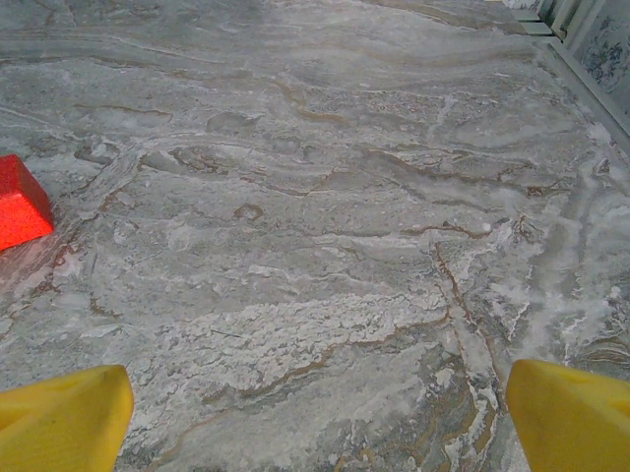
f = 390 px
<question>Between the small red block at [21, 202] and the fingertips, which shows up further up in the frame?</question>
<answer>In the frame, the small red block at [21, 202] appears further up.</answer>
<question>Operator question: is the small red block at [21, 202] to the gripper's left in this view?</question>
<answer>yes</answer>
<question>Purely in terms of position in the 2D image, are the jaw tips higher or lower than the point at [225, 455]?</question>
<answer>The jaw tips are higher in the 2D image.</answer>
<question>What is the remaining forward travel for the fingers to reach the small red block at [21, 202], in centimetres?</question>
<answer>The remaining forward travel before the fingers are even with the small red block at [21, 202] is 8.9 centimetres.</answer>
